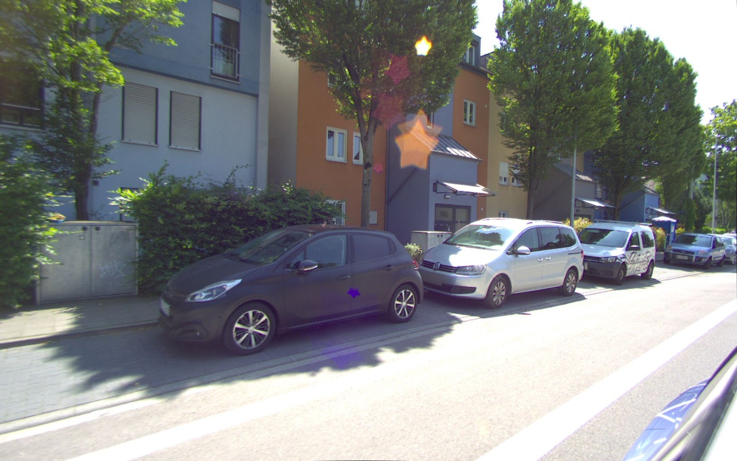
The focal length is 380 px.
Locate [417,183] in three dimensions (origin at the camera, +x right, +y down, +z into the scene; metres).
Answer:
(2.11, -1.61, 14.87)

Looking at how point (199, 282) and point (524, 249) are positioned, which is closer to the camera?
point (199, 282)

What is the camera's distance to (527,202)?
2283 cm

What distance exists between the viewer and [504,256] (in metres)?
7.41

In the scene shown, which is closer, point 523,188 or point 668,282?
point 668,282

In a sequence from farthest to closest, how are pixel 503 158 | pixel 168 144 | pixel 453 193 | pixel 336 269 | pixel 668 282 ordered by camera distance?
pixel 503 158 > pixel 453 193 > pixel 668 282 > pixel 168 144 > pixel 336 269

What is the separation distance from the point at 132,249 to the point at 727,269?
74.2 ft

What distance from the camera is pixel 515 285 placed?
763 centimetres

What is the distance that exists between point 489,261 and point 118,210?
22.8 feet

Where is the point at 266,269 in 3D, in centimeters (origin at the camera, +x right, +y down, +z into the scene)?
(-116, 50, 454)

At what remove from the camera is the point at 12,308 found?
560 centimetres

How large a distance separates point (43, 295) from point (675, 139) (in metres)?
28.6

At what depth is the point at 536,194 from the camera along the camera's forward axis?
22.7 metres

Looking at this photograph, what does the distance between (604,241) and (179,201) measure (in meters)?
13.2

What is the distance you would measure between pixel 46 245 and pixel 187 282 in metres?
3.20

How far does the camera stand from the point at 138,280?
7.10 m

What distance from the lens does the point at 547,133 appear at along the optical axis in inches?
675

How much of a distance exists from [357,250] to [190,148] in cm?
784

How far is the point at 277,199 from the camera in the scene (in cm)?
872

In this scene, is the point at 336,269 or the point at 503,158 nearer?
the point at 336,269

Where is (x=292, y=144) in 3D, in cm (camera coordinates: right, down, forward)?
(-261, -290, 1403)

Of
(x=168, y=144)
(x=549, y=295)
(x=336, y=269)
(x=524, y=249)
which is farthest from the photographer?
(x=168, y=144)

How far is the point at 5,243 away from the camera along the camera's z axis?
5.50 m
